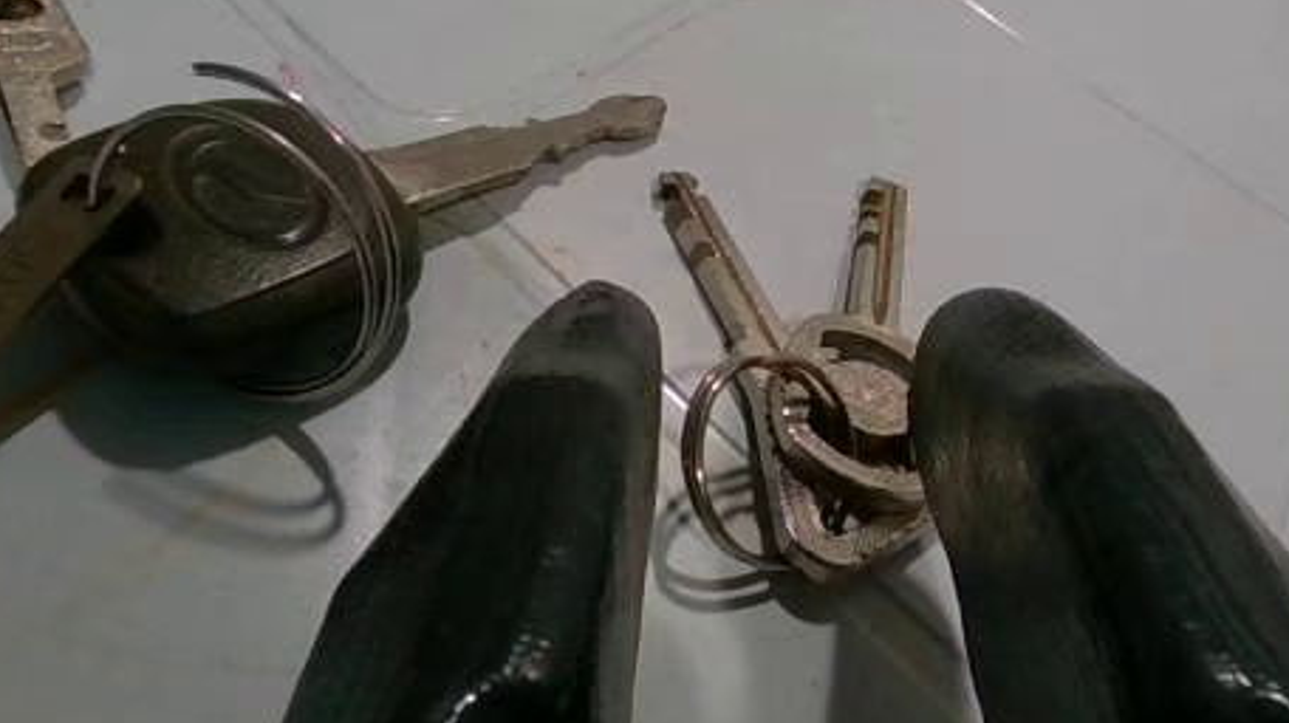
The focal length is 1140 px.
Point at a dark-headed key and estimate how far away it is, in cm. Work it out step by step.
Position in the image: (210, 258)
Opposite edges: (290, 105), (292, 382)
Size in the image = sqrt((292 - 290)**2 + (382 - 105)**2) = 277 px
Real size ~ 2.7 cm
Depth = focal length * real size / size in the image = 1140 * 2.7 / 277 = 11.1 cm
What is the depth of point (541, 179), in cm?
14.0
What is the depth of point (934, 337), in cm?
10.4
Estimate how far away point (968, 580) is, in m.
0.097
